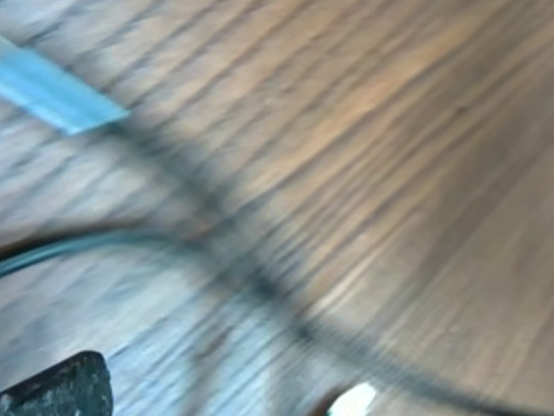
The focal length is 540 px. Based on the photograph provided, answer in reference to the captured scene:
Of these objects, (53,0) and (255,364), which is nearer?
(53,0)

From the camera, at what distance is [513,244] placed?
228 millimetres

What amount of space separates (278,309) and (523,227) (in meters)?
0.13

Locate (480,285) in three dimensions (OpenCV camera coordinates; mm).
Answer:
(88, 33, 219)

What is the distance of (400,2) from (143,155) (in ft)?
0.29

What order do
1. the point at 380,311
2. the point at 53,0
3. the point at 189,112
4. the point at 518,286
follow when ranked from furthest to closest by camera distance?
the point at 518,286 > the point at 380,311 > the point at 189,112 > the point at 53,0

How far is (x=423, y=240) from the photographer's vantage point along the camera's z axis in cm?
19.0

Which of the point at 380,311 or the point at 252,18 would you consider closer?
the point at 252,18

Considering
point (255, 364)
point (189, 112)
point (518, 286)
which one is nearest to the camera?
point (189, 112)

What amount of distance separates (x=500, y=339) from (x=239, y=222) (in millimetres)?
160

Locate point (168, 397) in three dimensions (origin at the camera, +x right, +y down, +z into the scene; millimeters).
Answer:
(-27, 49, 147)

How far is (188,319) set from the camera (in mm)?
144

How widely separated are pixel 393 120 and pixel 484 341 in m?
0.12

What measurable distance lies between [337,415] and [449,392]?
6.6 centimetres

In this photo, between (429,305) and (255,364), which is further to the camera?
(429,305)

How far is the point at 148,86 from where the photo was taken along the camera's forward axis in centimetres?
12.5

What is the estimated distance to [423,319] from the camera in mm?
201

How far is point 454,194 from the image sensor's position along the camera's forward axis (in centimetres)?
19.5

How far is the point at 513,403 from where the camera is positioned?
0.26 metres

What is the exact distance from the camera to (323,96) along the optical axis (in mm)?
151

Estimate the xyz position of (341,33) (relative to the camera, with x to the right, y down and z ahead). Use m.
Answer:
(0.018, -0.049, 0.149)

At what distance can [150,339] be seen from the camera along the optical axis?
5.50 inches

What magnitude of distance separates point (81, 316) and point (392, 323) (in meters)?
0.11
